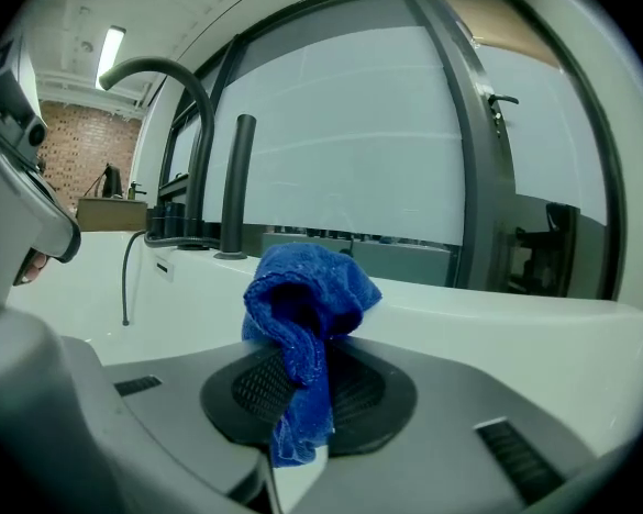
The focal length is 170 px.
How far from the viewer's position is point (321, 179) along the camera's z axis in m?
0.625

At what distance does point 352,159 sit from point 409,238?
0.362 meters

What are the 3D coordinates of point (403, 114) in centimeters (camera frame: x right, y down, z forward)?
(31.4, -53.3, 46.5)

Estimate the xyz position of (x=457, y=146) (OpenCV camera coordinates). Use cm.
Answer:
(47.6, -37.9, 41.1)

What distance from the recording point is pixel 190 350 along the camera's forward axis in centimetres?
16.9

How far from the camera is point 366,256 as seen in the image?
609mm

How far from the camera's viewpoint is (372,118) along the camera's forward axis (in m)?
0.513

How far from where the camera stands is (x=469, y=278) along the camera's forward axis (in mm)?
394

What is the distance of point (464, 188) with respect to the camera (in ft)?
1.401

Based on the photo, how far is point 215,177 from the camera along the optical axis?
2.926 feet

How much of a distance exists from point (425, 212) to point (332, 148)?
432mm

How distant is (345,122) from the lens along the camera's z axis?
0.555 m

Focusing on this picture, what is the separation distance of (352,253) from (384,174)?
316 mm

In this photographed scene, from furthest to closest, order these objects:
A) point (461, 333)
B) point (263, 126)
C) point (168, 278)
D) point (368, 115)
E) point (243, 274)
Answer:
point (263, 126) → point (368, 115) → point (168, 278) → point (243, 274) → point (461, 333)

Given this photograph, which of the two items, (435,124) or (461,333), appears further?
(435,124)

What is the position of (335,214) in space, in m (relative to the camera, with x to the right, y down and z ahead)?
(0.055, -0.162, 0.620)

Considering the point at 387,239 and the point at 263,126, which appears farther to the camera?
the point at 263,126

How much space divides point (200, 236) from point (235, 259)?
10.5cm

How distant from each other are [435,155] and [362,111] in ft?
1.108

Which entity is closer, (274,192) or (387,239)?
(387,239)

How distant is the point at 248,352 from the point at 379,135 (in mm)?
715

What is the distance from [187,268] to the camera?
0.176 meters

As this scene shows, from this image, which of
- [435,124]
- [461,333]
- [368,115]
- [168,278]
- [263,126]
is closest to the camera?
[461,333]
